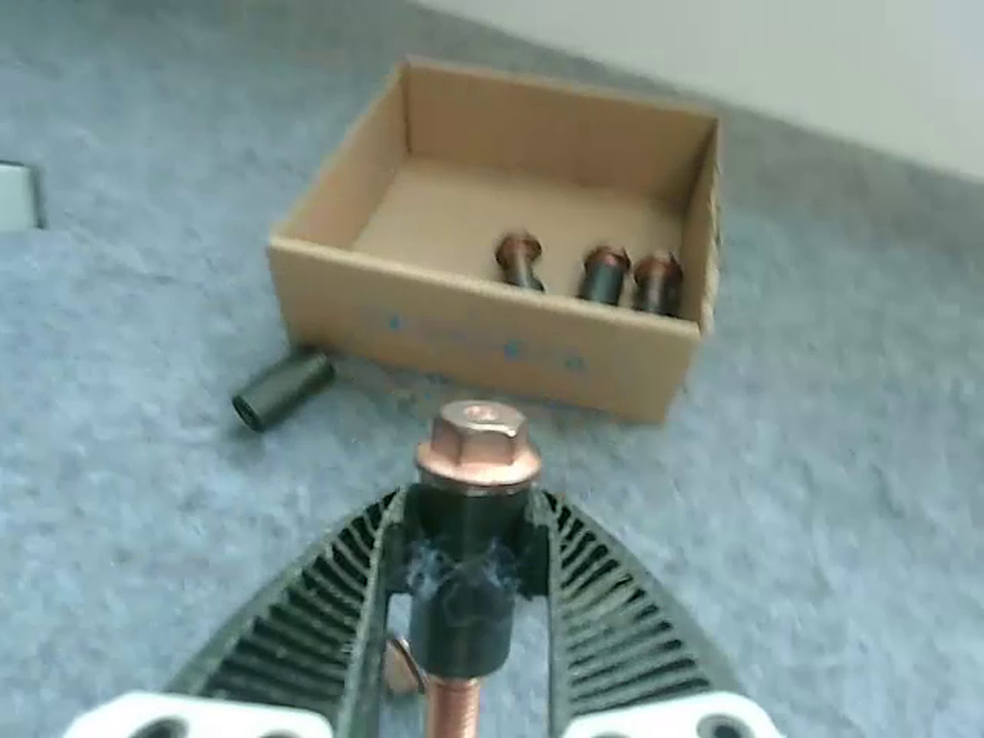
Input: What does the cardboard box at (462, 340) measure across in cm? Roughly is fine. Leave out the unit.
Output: 16
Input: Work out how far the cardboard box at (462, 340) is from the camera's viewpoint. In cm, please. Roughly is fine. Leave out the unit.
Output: 25
